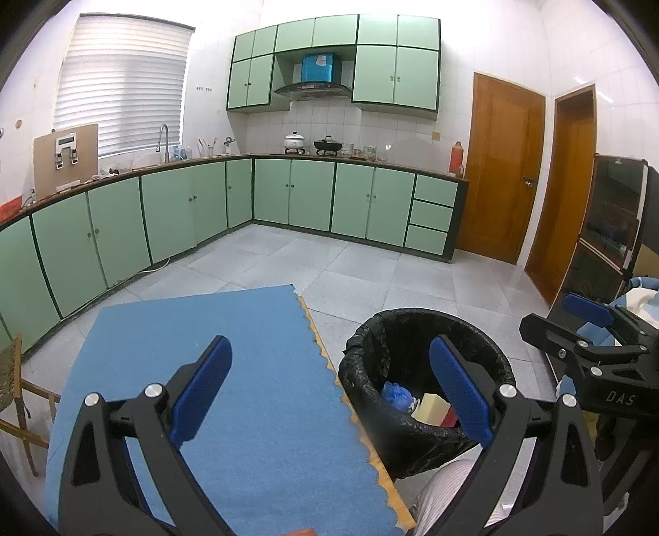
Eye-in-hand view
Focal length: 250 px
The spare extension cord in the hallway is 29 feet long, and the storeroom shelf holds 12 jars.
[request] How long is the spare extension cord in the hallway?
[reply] The spare extension cord is 29 feet long.
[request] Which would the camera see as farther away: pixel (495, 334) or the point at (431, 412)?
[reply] pixel (495, 334)
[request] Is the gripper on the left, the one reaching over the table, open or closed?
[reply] The gripper is open.
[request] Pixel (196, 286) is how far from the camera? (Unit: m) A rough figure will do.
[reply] 1.5 meters
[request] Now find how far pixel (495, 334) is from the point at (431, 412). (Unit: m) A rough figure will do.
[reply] 1.2 meters
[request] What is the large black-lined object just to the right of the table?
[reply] A trash bin
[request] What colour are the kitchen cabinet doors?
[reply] Light green
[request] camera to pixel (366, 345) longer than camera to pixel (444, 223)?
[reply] no
